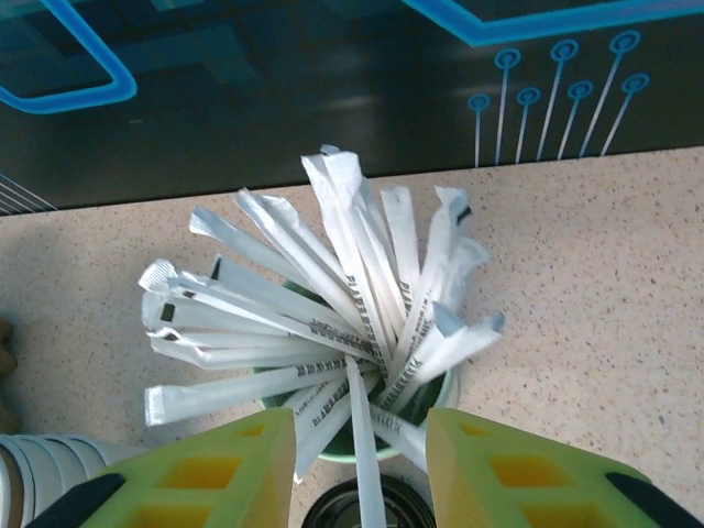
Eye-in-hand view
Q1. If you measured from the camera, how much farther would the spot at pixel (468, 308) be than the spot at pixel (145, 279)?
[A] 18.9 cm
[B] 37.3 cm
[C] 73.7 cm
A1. A

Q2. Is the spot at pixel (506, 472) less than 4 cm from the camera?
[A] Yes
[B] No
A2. B

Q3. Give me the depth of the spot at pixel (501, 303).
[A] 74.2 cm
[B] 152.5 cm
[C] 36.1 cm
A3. C

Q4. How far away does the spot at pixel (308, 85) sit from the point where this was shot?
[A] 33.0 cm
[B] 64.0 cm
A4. A

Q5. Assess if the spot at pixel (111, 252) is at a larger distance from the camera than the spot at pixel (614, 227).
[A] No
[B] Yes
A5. B

